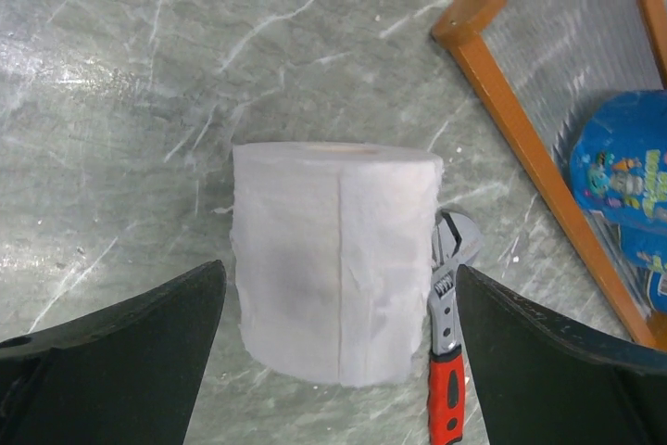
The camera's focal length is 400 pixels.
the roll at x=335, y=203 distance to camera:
16.0 cm
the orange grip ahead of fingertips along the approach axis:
3.8 cm
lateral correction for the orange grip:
right
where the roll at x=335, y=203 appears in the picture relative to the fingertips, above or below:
above
